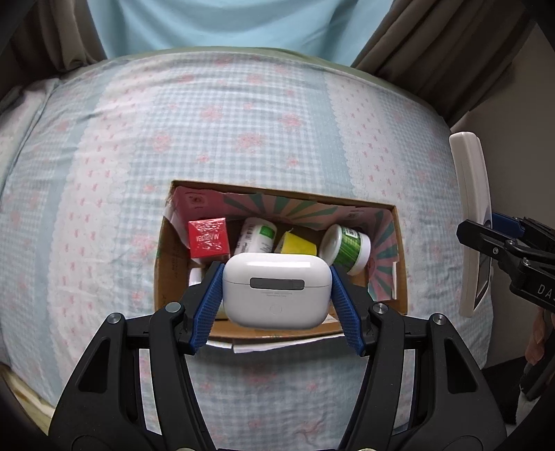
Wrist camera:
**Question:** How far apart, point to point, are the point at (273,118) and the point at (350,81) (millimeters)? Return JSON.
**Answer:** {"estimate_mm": 324}

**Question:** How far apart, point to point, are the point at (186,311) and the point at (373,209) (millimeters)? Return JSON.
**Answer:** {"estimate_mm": 289}

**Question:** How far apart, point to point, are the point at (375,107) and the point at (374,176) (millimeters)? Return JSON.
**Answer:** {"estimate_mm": 258}

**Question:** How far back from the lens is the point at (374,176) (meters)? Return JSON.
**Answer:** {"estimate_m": 0.426}

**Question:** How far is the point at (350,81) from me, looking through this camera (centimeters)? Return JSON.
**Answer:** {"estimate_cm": 53.2}

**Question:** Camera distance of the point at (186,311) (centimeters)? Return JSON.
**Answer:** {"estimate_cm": 7.2}

